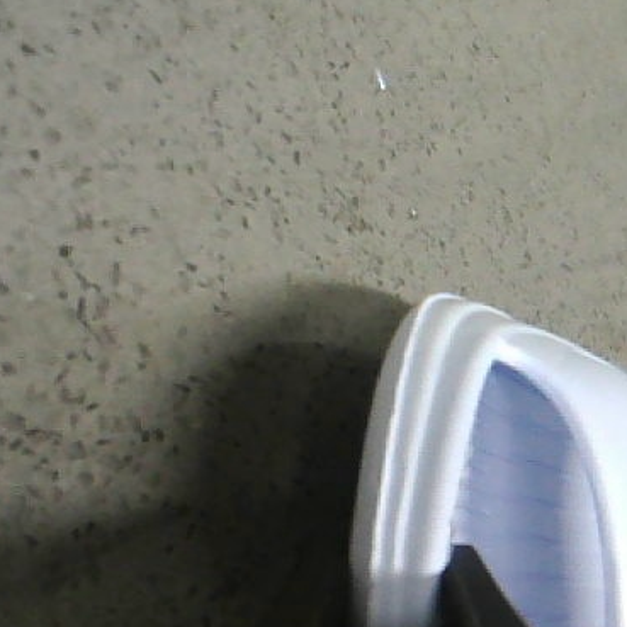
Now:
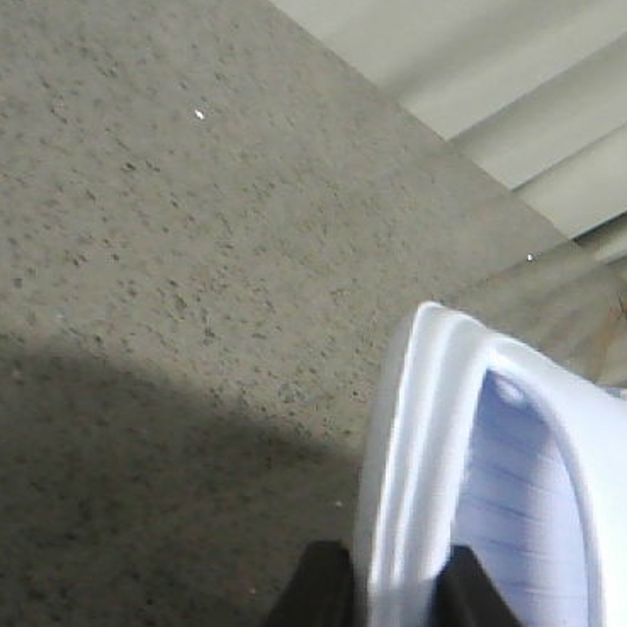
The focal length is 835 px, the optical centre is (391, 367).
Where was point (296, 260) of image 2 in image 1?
[595, 185]
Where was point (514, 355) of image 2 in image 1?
moved
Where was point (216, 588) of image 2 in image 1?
hidden
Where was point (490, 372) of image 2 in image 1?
moved
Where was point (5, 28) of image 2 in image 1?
out of view
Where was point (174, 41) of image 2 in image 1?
out of view
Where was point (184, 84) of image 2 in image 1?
out of view
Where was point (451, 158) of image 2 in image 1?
out of view
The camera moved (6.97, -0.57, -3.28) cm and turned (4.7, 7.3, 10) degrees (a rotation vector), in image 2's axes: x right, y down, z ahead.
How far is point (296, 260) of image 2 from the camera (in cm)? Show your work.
Same point in image 1: (595, 185)
Lens distortion: small
With the camera's turn undone = (595, 185) rotated by (-4.7, -7.3, -10) degrees = (456, 236)
Disparity in x = 456 - 296 = 160 px
Pixels from centre = 456 - 391 = 65 px
Depth = (focal length * move right - pixels from centre * move ahead) / disparity = (835 * 6.97 - 65 * (-3.28)) / 160 = (5819.95 - (-213.2)) / 160 = 6033.15 / 160 = 37.7 cm
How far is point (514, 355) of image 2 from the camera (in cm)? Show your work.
Same point in image 1: it moved, so can't triangulate
Depth by eye ≈ 15.5 cm
